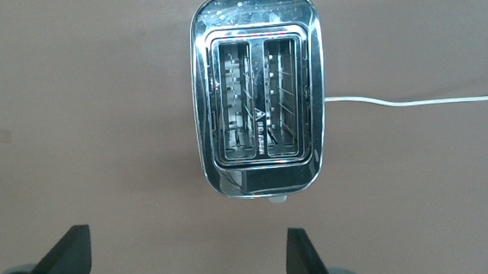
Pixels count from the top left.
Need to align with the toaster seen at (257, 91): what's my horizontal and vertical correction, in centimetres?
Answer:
6.5 centimeters right, then 5.9 centimeters up
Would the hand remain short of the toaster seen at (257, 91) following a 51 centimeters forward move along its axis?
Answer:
no
